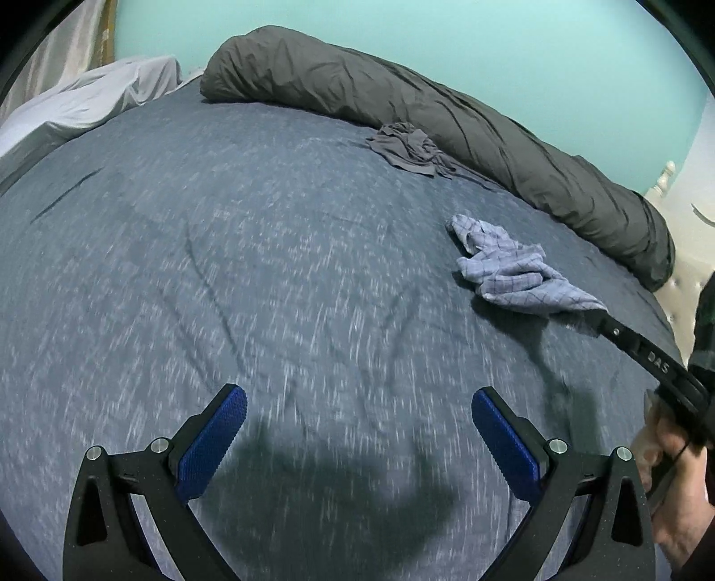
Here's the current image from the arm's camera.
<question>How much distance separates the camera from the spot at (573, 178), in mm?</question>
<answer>583 millimeters</answer>
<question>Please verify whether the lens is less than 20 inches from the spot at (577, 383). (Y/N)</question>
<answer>Y</answer>
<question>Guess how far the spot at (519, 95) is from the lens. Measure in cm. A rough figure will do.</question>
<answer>62 centimeters</answer>
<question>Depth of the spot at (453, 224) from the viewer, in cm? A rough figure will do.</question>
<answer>37 centimeters</answer>
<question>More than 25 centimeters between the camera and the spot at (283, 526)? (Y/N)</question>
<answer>N</answer>
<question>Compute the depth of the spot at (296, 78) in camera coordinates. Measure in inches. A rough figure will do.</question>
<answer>19 inches</answer>
